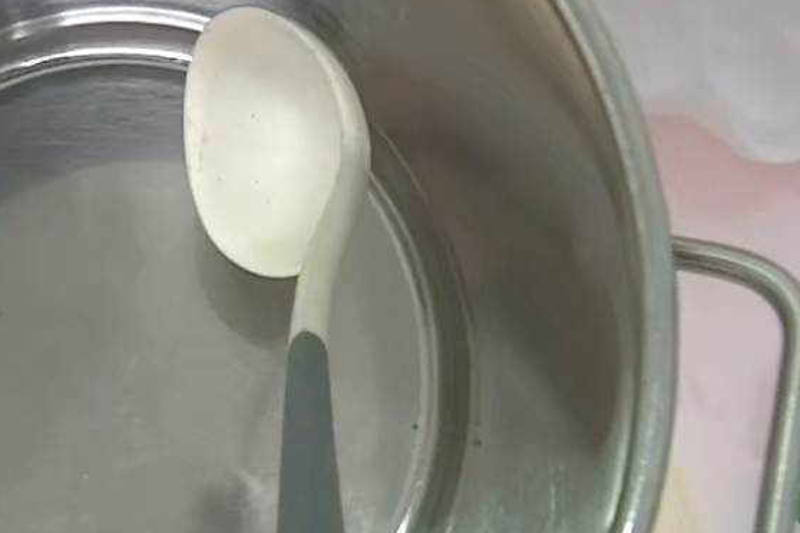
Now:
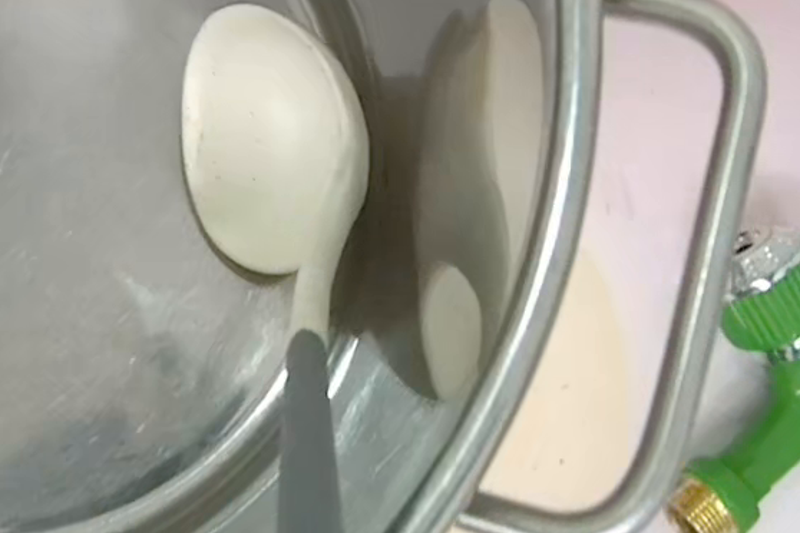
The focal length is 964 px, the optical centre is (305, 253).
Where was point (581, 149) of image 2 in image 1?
[665, 389]
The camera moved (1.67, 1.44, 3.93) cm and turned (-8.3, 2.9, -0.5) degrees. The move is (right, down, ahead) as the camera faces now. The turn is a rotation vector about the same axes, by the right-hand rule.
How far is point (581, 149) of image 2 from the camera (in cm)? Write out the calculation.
Same point in image 1: (665, 389)
Lens distortion: small, but non-square pixels can throw off triangulation
Depth by eye ≈ 16.8 cm
